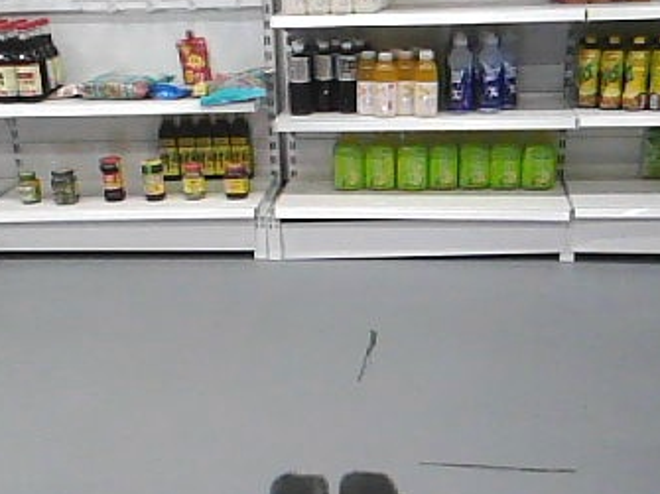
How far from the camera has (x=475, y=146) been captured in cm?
304.3

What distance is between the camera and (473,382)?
2.199m

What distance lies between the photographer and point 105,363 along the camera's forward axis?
2364mm

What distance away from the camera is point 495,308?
260.1 centimetres

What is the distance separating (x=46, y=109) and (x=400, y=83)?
1073 millimetres

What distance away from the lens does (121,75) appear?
125.70 inches

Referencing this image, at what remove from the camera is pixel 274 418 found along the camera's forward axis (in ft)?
6.795

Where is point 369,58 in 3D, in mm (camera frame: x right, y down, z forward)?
(115, -554, 2910)

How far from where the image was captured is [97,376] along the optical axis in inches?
89.92

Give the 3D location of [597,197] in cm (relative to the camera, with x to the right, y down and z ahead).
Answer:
(81.7, -14.8, 300.1)

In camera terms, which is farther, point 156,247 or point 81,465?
point 156,247

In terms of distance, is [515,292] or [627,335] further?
[515,292]

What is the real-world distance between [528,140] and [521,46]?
0.326m

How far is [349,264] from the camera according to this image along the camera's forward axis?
296.3cm

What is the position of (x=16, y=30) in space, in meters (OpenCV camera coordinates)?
(-0.976, -0.672, 3.104)

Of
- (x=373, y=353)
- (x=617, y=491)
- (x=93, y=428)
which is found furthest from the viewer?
(x=373, y=353)

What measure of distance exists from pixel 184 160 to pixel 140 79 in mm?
289

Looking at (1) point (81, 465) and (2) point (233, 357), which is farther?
(2) point (233, 357)

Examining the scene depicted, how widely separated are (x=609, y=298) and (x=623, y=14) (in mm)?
794

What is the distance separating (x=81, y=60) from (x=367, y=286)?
1313mm

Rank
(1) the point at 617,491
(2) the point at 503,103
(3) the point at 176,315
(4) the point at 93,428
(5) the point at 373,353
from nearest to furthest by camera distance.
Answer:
1. (1) the point at 617,491
2. (4) the point at 93,428
3. (5) the point at 373,353
4. (3) the point at 176,315
5. (2) the point at 503,103

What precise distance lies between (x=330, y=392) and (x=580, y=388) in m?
0.555

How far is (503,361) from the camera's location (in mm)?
2293
